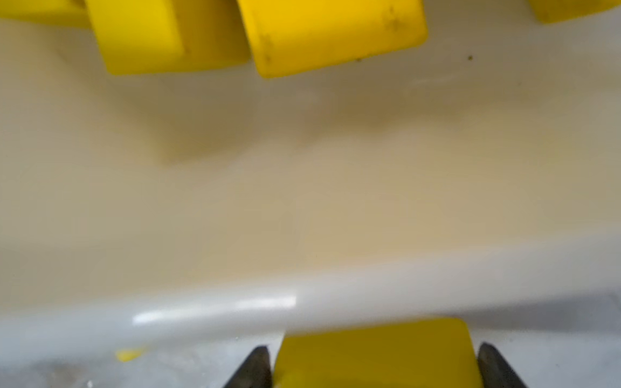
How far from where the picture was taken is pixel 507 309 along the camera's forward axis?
10.0 cm

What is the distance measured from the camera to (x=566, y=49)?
0.074 metres

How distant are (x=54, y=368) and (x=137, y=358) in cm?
2.9

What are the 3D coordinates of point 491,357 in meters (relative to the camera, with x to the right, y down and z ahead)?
(0.044, 0.037, 0.084)

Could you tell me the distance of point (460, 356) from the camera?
0.086 m

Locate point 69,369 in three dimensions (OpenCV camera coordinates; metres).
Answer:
(-0.076, 0.052, 0.140)

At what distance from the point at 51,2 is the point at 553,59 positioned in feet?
0.332

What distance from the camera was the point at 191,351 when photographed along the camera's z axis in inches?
5.04

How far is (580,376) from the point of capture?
0.102 metres

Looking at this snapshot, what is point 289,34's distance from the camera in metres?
0.059

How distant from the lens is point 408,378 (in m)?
0.083

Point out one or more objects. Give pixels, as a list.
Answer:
- white bin [212,313]

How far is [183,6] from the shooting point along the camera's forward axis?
6.4 cm
